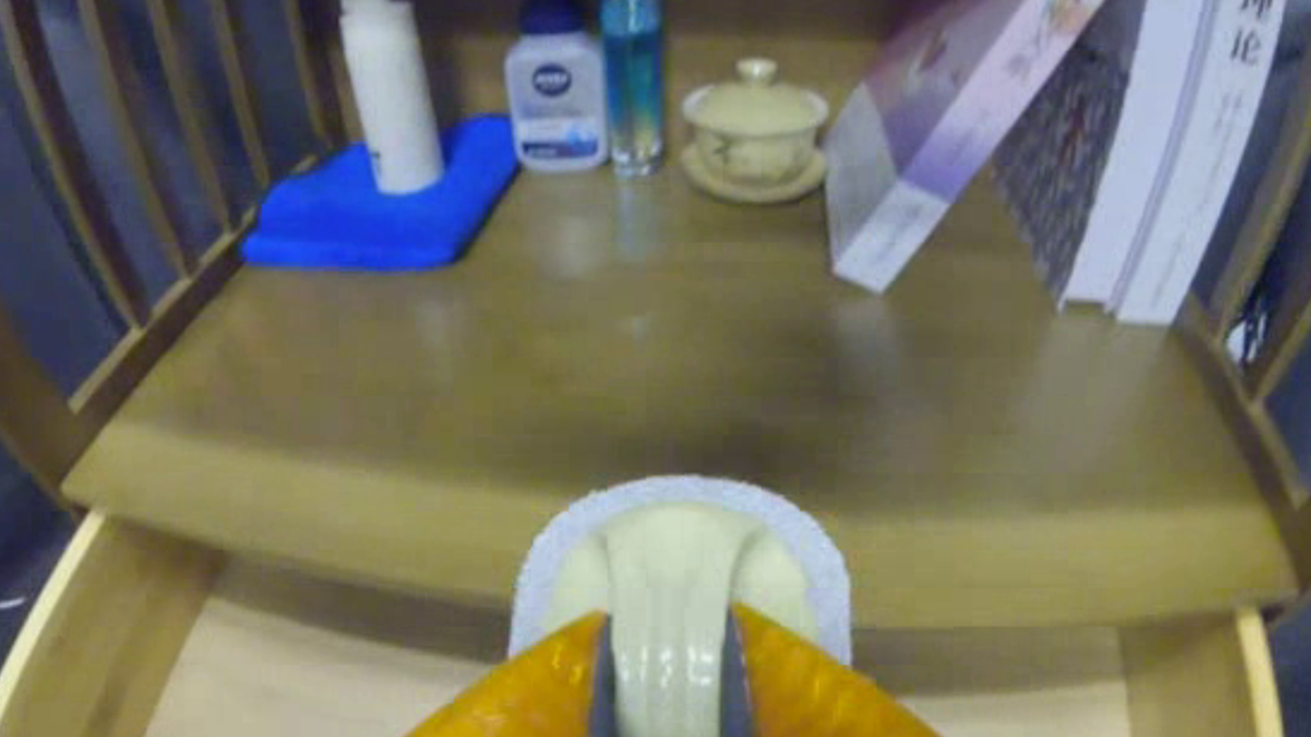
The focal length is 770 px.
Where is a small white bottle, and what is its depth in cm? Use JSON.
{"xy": [555, 90], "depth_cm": 43.9}
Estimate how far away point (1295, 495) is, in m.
0.22
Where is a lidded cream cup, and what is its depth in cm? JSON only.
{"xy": [757, 128], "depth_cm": 39.7}
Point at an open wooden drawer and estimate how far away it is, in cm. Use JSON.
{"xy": [262, 685], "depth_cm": 30.5}
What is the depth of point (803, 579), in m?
0.15
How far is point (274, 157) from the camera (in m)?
0.43
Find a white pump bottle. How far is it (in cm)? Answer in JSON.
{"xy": [385, 66], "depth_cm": 39.6}
